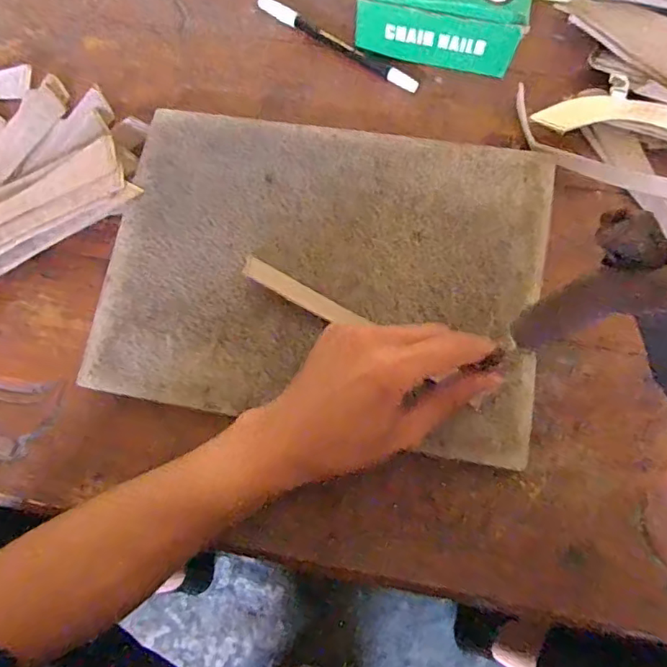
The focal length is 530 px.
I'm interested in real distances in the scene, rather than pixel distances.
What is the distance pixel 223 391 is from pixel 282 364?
4.3cm

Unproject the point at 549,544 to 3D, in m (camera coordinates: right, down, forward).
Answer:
(0.137, 0.135, 0.339)

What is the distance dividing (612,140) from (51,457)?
454 millimetres

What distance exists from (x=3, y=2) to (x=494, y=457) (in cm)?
54.0

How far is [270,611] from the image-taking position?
0.707 meters

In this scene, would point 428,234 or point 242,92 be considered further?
point 242,92

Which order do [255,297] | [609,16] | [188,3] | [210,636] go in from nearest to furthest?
[255,297] < [609,16] < [188,3] < [210,636]

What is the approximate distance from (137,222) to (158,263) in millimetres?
36

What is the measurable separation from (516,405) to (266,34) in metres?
0.345

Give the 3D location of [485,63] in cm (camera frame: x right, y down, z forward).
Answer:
(11.4, -20.2, 39.8)

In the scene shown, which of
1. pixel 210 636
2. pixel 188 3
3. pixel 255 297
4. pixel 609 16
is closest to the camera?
pixel 255 297

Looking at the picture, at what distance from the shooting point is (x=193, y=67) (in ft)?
1.411

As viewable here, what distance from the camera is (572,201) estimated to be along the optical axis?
39.2 cm

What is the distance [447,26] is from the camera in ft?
1.268

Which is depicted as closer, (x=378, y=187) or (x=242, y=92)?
(x=378, y=187)

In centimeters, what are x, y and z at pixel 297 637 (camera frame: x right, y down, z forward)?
(-4.7, 39.9, 69.8)

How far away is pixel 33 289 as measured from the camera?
388 millimetres

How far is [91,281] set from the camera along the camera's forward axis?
1.236ft

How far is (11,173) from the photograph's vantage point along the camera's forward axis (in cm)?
39.9

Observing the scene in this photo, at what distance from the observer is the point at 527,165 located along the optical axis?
1.235 feet

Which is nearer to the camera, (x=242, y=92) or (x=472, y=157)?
(x=472, y=157)

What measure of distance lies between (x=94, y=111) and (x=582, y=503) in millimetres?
442

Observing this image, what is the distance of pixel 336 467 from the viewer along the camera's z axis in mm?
288
